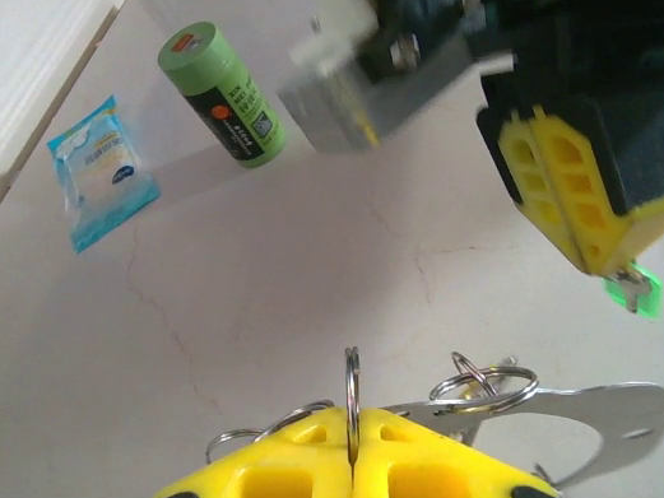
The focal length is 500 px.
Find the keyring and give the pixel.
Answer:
(602, 414)

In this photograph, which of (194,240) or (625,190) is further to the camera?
(194,240)

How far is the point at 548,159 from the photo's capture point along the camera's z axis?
0.154m

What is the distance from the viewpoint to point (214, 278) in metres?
0.376

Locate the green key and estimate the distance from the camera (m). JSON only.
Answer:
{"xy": [634, 288], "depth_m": 0.176}

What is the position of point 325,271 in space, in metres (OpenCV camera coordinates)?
(-0.004, 0.016, 0.340)

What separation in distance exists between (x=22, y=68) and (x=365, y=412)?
2.313 ft

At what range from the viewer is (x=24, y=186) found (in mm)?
555

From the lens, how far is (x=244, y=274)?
36.7 centimetres

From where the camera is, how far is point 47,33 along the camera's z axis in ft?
2.149

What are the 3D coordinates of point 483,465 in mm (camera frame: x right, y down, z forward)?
(21, 31, 70)

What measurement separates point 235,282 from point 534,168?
249mm

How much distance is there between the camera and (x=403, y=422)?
83 mm

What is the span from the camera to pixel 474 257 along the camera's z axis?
30.3 centimetres

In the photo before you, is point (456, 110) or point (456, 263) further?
point (456, 110)

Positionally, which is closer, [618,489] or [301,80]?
[301,80]

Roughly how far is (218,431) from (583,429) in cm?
20.5

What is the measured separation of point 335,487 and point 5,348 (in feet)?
1.492

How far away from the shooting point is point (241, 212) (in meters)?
0.402
